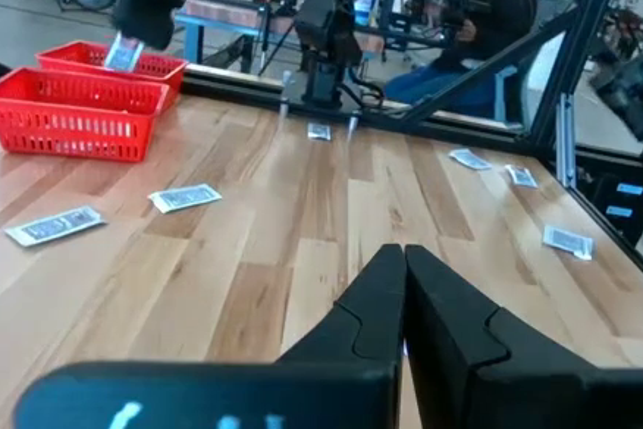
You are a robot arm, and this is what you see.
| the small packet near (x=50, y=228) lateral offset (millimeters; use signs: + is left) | 260 |
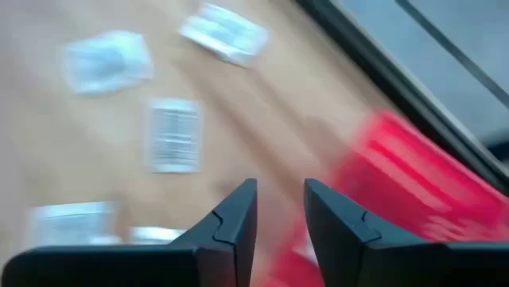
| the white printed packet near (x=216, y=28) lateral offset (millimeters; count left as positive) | 50 |
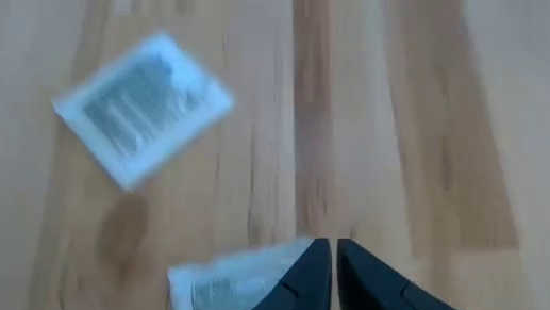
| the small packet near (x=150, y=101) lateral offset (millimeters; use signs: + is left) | 76 |
